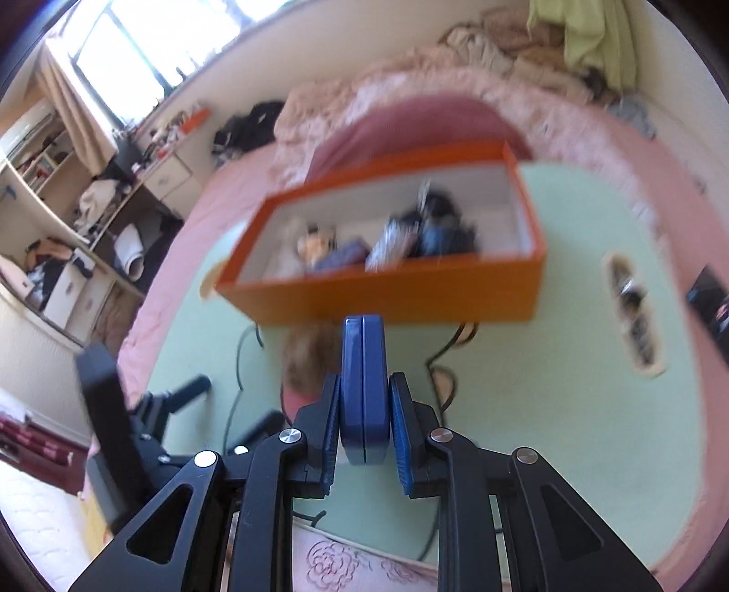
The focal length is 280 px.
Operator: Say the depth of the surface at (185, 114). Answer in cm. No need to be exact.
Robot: 91 cm
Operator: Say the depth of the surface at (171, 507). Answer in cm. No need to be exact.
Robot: 4 cm
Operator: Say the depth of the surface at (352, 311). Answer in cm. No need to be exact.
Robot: 17 cm
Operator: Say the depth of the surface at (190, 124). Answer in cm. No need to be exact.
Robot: 89 cm
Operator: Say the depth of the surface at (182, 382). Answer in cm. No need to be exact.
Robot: 24 cm
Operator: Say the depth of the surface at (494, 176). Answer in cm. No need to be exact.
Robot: 18 cm
